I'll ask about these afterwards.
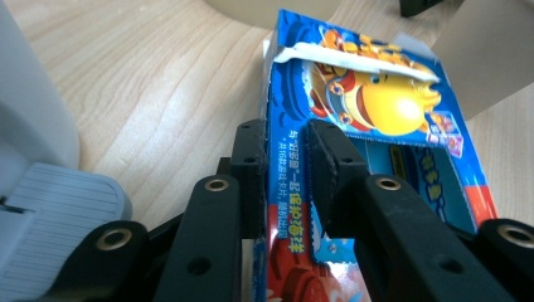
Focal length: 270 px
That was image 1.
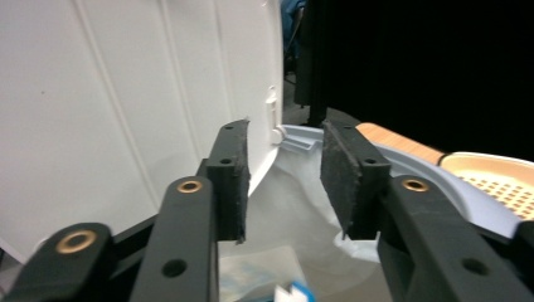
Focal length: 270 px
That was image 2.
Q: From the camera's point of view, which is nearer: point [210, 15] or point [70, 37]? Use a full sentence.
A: Of point [70, 37] and point [210, 15], the one nearer the lens is point [70, 37].
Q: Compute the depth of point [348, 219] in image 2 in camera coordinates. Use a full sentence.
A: The camera sees point [348, 219] in image 2 at a depth of 8.8 cm.
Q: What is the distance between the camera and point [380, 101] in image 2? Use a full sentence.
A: The scene depth at point [380, 101] in image 2 is 140.8 cm.
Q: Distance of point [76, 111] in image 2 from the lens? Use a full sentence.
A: Point [76, 111] in image 2 lies at roughly 9.3 cm from the camera.
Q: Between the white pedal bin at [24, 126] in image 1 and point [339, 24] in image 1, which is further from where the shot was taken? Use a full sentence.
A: Between point [339, 24] in image 1 and the white pedal bin at [24, 126] in image 1, the more distant from the lens is point [339, 24] in image 1.
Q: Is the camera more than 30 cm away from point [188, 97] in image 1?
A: Nope.
